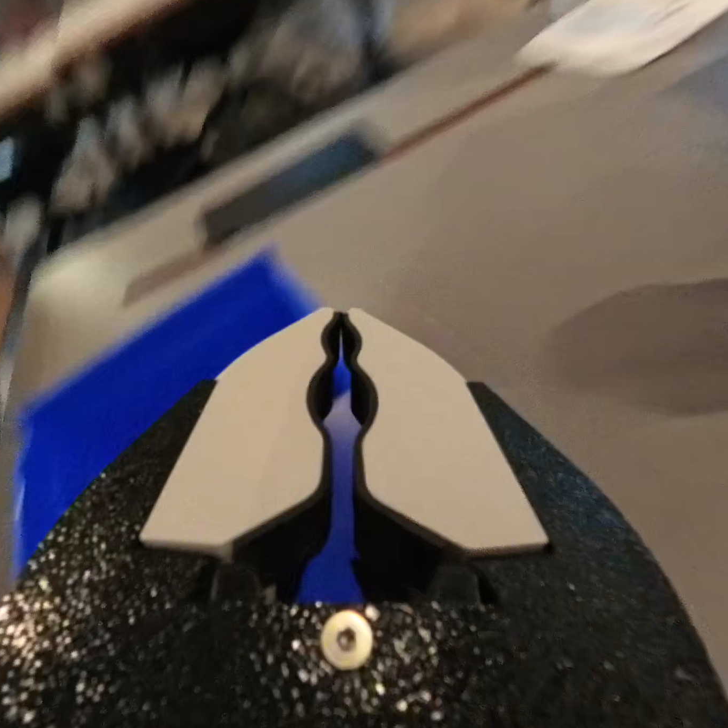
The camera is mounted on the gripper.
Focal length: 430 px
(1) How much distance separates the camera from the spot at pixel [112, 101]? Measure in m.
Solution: approximately 1.59 m
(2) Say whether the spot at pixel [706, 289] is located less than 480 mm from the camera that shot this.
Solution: yes
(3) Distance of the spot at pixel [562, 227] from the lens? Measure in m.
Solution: approximately 0.37 m
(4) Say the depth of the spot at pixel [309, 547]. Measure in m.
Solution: approximately 0.08 m
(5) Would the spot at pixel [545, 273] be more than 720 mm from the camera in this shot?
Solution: no
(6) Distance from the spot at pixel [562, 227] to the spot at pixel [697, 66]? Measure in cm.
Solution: approximately 25 cm
